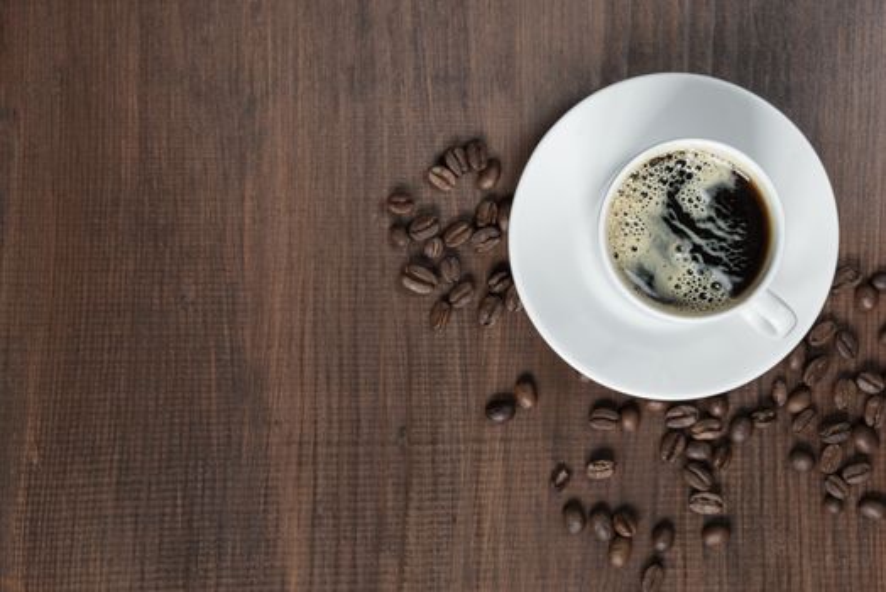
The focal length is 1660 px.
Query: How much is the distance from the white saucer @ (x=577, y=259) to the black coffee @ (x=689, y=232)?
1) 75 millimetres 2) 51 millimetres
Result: 2
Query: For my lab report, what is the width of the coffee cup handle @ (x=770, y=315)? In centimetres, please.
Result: 2.1 centimetres
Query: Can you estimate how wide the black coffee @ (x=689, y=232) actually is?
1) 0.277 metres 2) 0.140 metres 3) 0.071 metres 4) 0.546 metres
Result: 3
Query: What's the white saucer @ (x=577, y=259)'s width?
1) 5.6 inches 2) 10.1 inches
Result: 1
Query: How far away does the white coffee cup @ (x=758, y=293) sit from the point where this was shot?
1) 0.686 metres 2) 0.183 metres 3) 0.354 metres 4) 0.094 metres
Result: 1
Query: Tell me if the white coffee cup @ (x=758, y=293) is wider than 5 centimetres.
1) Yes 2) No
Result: 1
